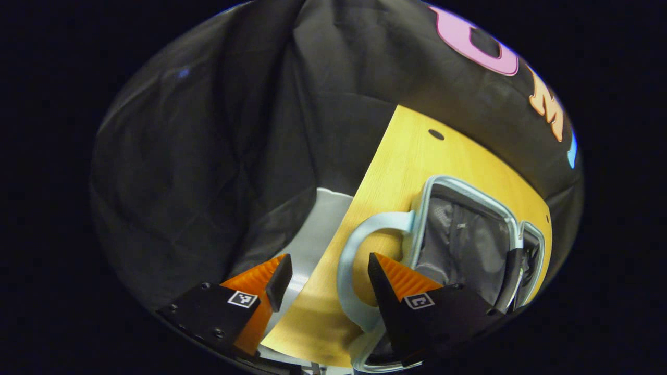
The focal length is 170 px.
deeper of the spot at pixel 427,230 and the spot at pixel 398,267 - the spot at pixel 427,230
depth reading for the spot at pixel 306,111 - 0.59 metres
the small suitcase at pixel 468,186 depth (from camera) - 0.19 metres
